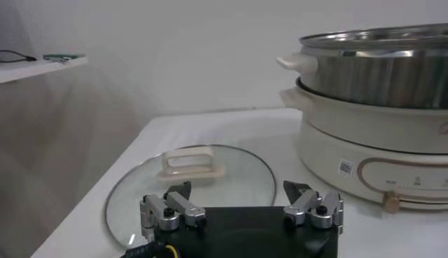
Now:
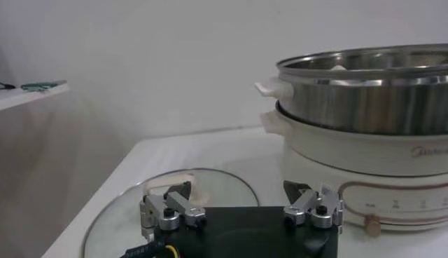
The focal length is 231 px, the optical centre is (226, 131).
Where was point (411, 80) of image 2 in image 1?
[445, 50]
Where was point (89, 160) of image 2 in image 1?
[105, 135]
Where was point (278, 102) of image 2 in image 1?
[299, 79]
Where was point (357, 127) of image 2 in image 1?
[383, 101]
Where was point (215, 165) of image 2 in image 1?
[230, 143]
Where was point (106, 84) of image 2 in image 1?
[123, 60]
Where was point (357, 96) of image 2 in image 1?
[384, 68]
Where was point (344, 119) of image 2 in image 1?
[370, 92]
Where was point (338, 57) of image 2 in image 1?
[364, 36]
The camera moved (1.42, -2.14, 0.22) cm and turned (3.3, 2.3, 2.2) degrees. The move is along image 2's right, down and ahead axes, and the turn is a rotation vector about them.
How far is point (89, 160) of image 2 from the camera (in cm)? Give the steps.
In image 1: (105, 135)
Lens distortion: small
With the camera's turn undone = (105, 135) rotated by (-3.3, -2.3, -2.2) degrees = (93, 154)
Disparity in y = 154 − 160 = -6 px, too small to triangulate
Depth ≈ 77.3 cm
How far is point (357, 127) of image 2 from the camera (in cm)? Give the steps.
In image 1: (383, 101)
Lens distortion: small
With the camera's turn undone = (383, 101) rotated by (-3.3, -2.3, -2.2) degrees = (368, 109)
Disparity in y = 109 − 127 = -18 px
Pixels from centre = 109 − 131 = -22 px
Depth = (focal length × move down − pixels from centre × move ahead) ÷ disparity = (231 × (-2.14) − (-22) × 0.22) ÷ (-18) = (-494.34 − (-4.84)) ÷ (-18) = -489.5 ÷ (-18) = 27.2 cm
